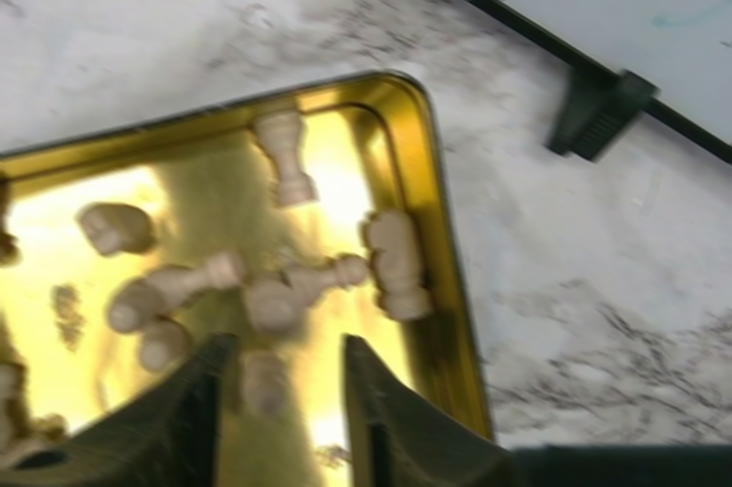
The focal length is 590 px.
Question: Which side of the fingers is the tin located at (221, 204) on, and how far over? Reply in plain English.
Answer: Approximately 1 inch left.

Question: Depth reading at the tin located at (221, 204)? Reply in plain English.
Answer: The depth is 8 inches.

